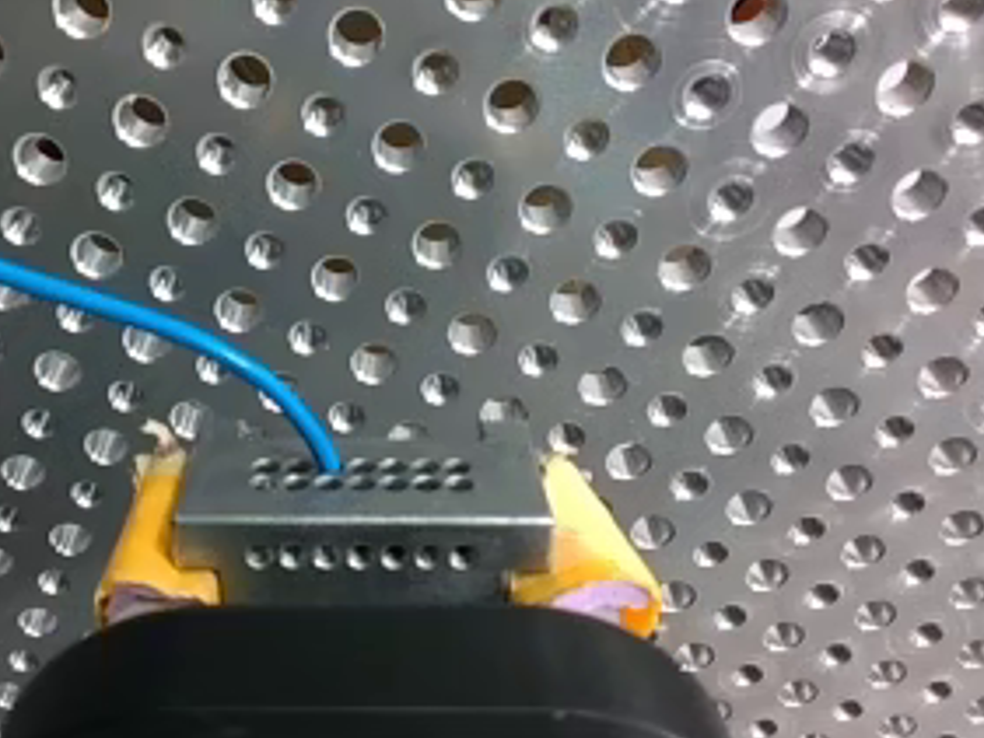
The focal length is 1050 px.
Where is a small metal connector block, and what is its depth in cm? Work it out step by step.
Location: (404, 529)
Opposite edges: (175, 524), (550, 515)
Size in pixels = sqrt((550 - 175)^2 + (524 - 515)^2) = 375 px
Real size: about 3.9 cm
Depth = focal length * real size / size in pixels = 1050 * 3.9 / 375 = 10.9 cm
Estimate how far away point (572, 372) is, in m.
0.205
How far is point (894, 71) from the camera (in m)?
0.175
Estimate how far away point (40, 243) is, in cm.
19.5
